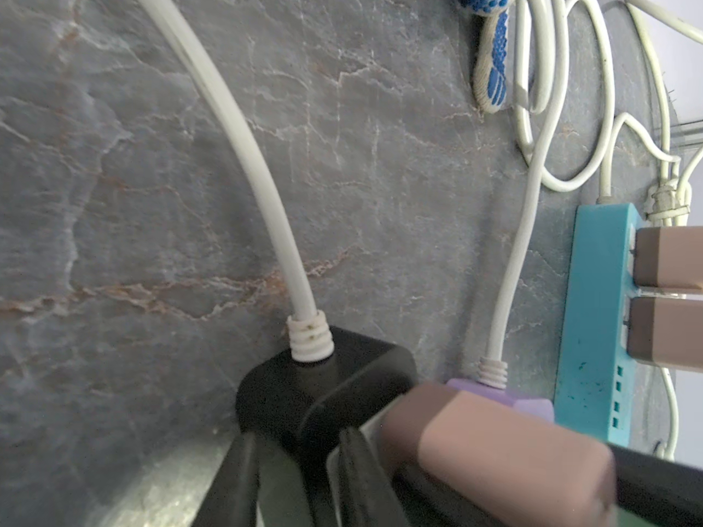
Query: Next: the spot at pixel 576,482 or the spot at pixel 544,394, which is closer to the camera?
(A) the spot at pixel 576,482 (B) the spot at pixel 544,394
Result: A
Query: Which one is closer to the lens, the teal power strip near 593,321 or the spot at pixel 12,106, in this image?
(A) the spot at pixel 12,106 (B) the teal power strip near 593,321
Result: A
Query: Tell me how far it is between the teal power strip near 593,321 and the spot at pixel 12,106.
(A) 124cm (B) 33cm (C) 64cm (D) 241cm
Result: B
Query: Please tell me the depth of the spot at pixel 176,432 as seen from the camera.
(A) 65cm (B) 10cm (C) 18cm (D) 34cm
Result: B
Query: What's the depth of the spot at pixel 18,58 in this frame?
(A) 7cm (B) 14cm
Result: A
